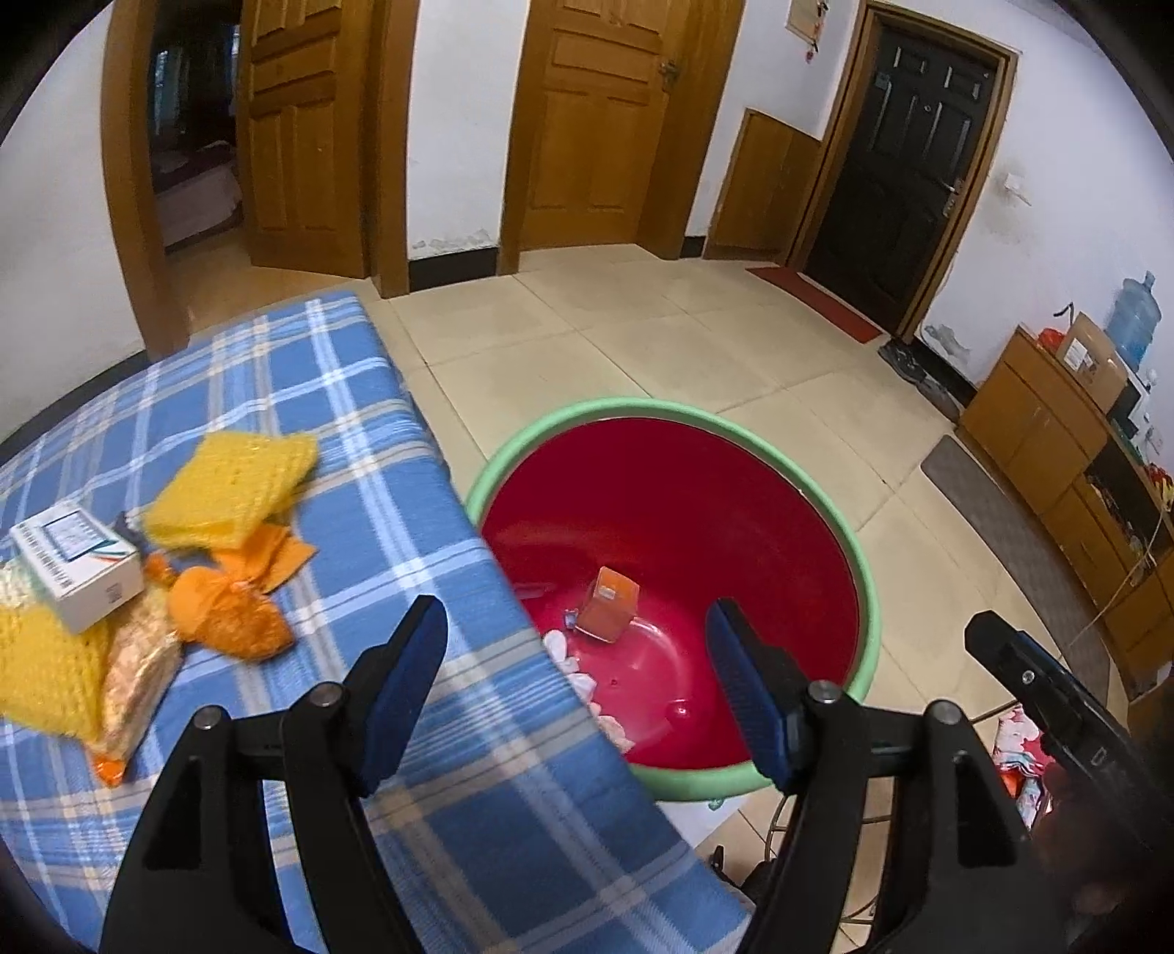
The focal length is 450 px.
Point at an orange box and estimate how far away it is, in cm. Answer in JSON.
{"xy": [609, 607], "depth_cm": 41.2}
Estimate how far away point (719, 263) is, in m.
2.11
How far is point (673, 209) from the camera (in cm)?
182.6
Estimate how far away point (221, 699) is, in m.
0.12
